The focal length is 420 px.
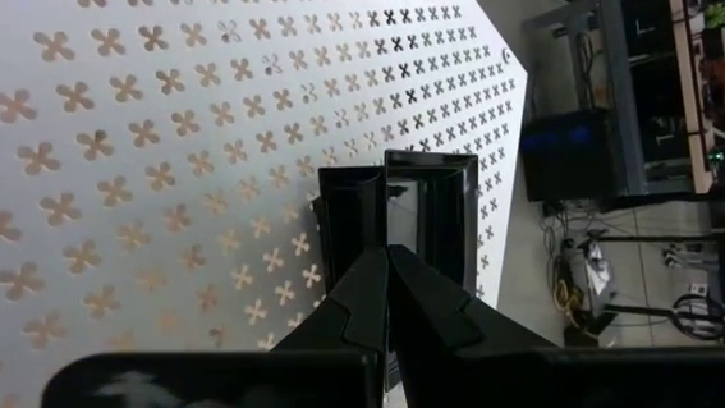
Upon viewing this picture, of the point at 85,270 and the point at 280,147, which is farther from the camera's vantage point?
the point at 280,147

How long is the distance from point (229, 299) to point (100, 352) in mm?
33

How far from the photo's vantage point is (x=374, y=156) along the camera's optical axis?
16.3 centimetres

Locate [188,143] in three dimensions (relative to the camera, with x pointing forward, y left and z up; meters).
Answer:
(0.111, 0.047, 0.016)

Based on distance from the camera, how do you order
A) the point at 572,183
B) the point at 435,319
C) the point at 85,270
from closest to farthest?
the point at 435,319
the point at 85,270
the point at 572,183

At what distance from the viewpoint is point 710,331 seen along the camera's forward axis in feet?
9.308

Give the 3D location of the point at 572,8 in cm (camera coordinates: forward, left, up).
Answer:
(267.5, -135.9, 126.8)

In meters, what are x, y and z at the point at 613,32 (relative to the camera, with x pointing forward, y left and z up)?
(2.426, -1.472, 1.006)

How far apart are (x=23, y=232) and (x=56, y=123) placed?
24 mm

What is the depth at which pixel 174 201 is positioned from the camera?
107 mm

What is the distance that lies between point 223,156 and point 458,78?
142 mm

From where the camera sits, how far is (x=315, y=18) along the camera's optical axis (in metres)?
0.148

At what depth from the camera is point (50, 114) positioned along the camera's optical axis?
0.291 ft

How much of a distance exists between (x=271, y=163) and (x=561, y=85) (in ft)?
10.204

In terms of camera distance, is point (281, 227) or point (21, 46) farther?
point (281, 227)

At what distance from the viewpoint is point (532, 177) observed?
8.692ft

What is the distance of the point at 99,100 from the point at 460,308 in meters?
0.093

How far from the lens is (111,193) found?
9.6 centimetres

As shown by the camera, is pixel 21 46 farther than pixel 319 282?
No

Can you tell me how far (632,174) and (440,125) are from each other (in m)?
2.664

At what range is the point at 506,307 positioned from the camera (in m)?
2.384

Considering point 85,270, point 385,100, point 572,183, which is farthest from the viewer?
point 572,183

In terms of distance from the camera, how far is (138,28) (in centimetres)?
10.4
